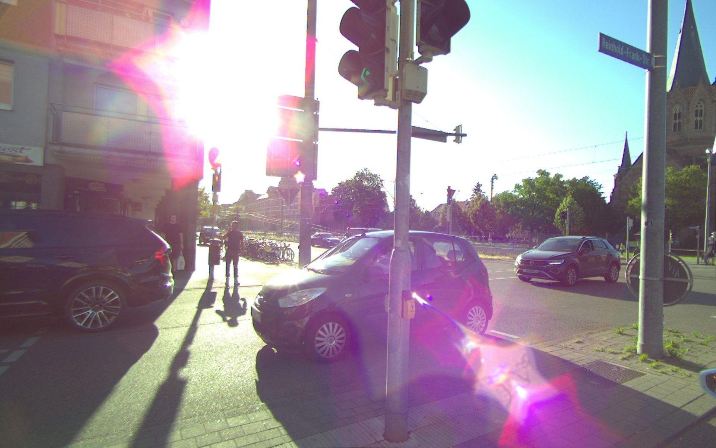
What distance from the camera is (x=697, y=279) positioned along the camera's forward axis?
1390cm

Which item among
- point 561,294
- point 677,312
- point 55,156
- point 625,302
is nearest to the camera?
point 677,312

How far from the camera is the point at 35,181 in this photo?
1277cm

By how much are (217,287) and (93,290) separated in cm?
424

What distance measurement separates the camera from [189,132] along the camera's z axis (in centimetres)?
1246

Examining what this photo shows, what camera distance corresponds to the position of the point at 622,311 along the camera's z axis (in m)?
7.37

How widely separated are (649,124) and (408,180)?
3.88 metres

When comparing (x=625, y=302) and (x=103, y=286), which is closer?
(x=103, y=286)

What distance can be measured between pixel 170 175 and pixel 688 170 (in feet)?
265

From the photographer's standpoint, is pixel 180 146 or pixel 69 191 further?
pixel 69 191

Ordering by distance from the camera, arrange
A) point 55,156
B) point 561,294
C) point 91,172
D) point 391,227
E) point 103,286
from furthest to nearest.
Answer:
point 91,172, point 55,156, point 561,294, point 103,286, point 391,227

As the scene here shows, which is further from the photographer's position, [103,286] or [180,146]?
[180,146]

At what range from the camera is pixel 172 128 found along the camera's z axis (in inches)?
443

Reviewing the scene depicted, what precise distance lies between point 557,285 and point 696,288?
160 inches

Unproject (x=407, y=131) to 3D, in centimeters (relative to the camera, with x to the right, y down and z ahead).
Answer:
(33, -65, 261)

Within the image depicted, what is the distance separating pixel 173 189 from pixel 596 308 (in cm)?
1271

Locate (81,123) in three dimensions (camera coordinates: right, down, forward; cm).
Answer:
(-784, -278, 1032)

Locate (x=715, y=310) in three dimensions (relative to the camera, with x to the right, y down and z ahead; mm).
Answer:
(7411, 1690, 7672)

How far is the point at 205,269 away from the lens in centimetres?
1255

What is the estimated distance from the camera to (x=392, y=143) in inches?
102

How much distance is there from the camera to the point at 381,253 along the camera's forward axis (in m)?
2.53

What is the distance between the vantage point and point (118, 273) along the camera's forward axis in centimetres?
582

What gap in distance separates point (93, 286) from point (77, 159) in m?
7.33
